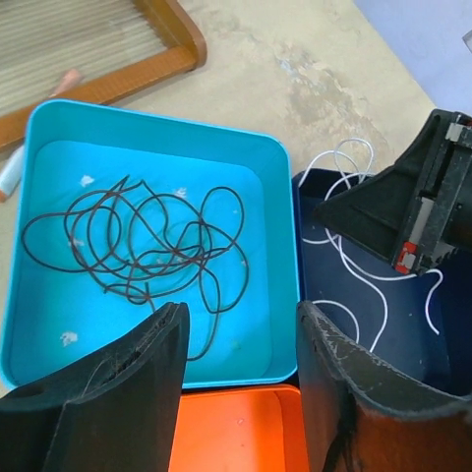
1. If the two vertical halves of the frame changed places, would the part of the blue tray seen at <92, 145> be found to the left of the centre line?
No
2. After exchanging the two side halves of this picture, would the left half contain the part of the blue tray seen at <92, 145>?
No
